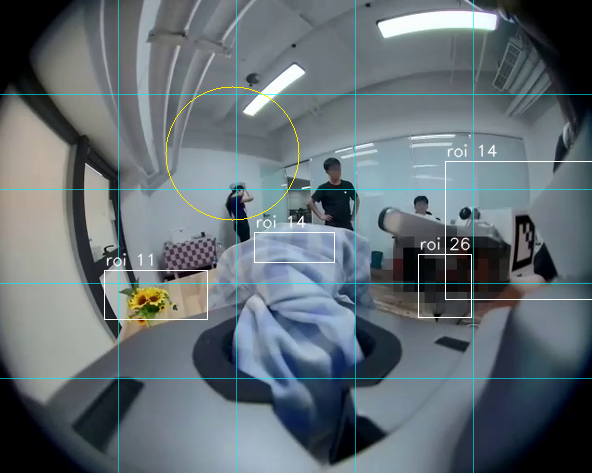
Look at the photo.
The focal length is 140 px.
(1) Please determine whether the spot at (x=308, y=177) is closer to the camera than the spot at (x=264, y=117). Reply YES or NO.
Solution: NO
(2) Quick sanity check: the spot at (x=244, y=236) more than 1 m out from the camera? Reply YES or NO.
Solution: YES
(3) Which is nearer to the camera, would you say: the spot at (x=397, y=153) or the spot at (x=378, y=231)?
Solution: The spot at (x=397, y=153)
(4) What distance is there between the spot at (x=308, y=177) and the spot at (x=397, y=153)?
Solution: 2.19 m
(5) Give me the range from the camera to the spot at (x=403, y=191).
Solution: 2.05 m
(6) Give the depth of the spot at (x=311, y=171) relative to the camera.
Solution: 3.15 m
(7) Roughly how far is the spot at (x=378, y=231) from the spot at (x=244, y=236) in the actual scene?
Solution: 2.56 m
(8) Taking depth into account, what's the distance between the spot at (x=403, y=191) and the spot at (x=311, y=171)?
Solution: 2.04 m
